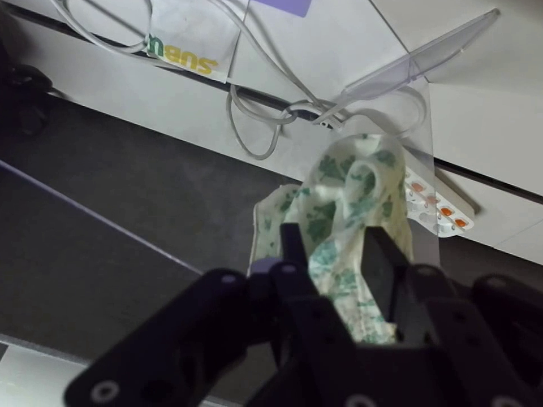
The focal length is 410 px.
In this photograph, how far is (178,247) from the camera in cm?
69.8

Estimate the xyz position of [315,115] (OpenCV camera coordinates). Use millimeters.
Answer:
(67, -135, 640)

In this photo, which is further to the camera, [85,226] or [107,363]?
[85,226]

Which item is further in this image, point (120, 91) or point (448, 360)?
point (120, 91)

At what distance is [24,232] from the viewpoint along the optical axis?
65.3 centimetres

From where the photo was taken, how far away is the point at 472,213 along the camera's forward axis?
0.734 m

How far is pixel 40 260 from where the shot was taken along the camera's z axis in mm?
640

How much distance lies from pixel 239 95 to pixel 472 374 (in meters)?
0.606

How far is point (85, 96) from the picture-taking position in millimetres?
727

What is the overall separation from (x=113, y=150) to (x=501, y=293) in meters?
0.727

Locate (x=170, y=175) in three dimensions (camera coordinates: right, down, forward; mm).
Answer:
(-183, -51, 747)

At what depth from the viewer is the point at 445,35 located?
499 millimetres

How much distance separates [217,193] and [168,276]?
0.570ft

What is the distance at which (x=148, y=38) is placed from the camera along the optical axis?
0.580 m

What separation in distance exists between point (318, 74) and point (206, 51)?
15.9cm

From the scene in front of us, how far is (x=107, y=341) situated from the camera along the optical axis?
0.613m

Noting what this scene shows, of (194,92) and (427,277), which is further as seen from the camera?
(194,92)
